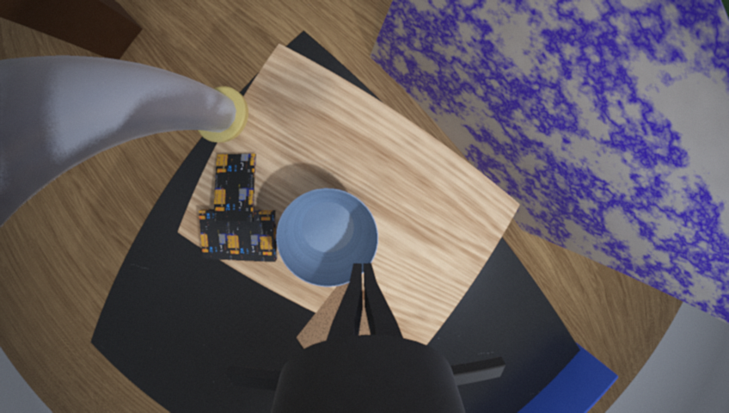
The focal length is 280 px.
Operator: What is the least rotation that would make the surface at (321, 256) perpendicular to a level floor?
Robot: 35°
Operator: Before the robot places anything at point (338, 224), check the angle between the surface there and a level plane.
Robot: 0°
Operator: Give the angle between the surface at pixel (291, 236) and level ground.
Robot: 63°
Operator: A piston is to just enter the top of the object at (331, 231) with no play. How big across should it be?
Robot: 13.8 cm
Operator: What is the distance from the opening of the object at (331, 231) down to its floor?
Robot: 7.1 cm
